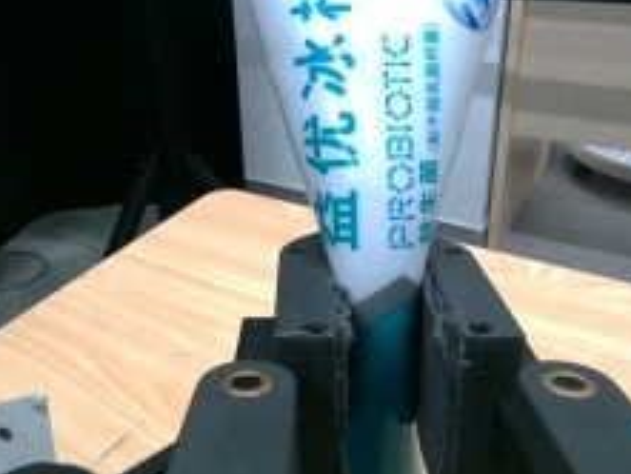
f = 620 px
Q: Please verify whether the lens is less than 0.83 m from the spot at pixel (92, 135). Yes or no?
A: no
Q: Along the viewing direction, how far away is the spot at pixel (492, 418), in m? A rough figure will do.
A: around 0.08 m
Q: Does the spot at pixel (21, 369) or the tube seen at (369, 75) sit farther from the camera?
A: the spot at pixel (21, 369)
Q: The spot at pixel (621, 127) and the spot at pixel (483, 401): which of them is farther from the lens?
A: the spot at pixel (621, 127)
Q: Need depth of the spot at pixel (626, 306) from the camera. Report lengths in m. A rough figure will do.
A: around 0.41 m
